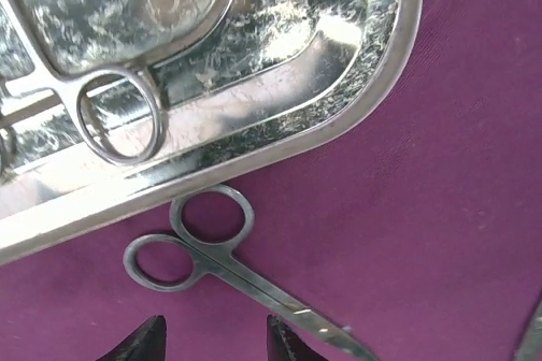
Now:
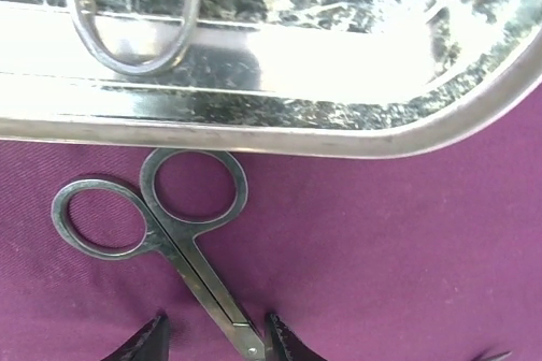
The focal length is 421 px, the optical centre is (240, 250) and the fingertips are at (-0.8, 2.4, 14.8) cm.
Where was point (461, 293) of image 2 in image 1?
[490, 215]
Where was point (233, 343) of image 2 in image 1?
[306, 326]
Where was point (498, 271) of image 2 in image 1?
[515, 181]
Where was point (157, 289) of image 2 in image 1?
[224, 301]
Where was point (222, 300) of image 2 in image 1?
[277, 296]
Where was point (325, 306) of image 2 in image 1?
[365, 269]
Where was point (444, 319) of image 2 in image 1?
[489, 244]
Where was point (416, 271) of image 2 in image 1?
[432, 211]
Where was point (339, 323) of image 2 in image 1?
[388, 281]
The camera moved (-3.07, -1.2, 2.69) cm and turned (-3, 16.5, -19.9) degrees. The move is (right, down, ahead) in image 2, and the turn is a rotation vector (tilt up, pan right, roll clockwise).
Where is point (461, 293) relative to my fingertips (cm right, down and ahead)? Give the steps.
Match in image 1: (490, 215)
Lens distortion: small
With the camera's turn undone = (490, 215) rotated by (3, -16.5, 19.9) degrees = (350, 256)
Shift in x = 350 - 461 = -111 px
Pixels from centre = 350 - 240 = 110 px
Depth = (focal length * move right - pixels from centre * move ahead) / shift = (421 * (-3.07) - 110 * 2.69) / (-111) = (-1292.47 - 295.9) / (-111) = -1588.37 / (-111) = 14.3 cm
Right of the camera = (x - centre x) * depth / focal length = (461 - 240) * 14.3 / 421 = 7.5 cm
Down from the camera = (y - centre y) * depth / focal length = (293 - 250) * 14.3 / 421 = 1.5 cm
From the fingertips = (right, down, depth) - fingertips = (7.5, 1.5, 14.3) - (-0.8, 2.4, 14.8) = (8.3, -0.9, -0.5) cm
Would the fingertips close on that exact spot? no
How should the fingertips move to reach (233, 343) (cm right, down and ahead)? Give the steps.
Match in image 1: (306, 326)
Lens distortion: small
With the camera's turn undone = (306, 326) rotated by (3, -16.5, 19.9) degrees = (160, 301)
Shift in x = 160 - 233 = -73 px
Pixels from centre = 160 - 240 = -80 px
Depth = (focal length * move right - pixels from centre * move ahead) / shift = (421 * (-3.07) - (-80) * 2.69) / (-73) = (-1292.47 - (-215.2)) / (-73) = -1077.27 / (-73) = 14.8 cm
Right of the camera = (x - centre x) * depth / focal length = (233 - 240) * 14.8 / 421 = -0.2 cm
Down from the camera = (y - centre y) * depth / focal length = (343 - 250) * 14.8 / 421 = 3.3 cm
From the fingertips = (right, down, depth) - fingertips = (-0.2, 3.3, 14.8) - (-0.8, 2.4, 14.8) = (0.6, 0.9, 0.0) cm
Would the fingertips close on that exact spot? yes
